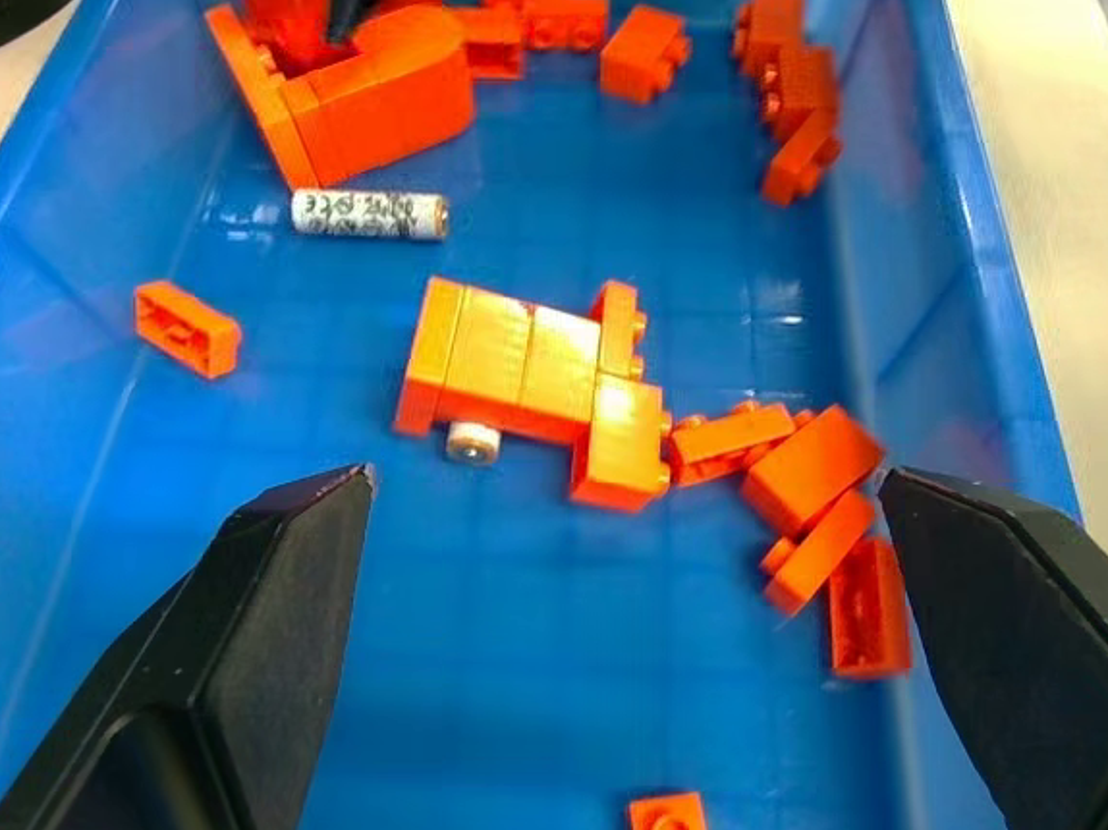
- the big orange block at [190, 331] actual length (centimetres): 3
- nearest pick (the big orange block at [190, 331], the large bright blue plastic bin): large bright blue plastic bin
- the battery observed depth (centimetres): 22
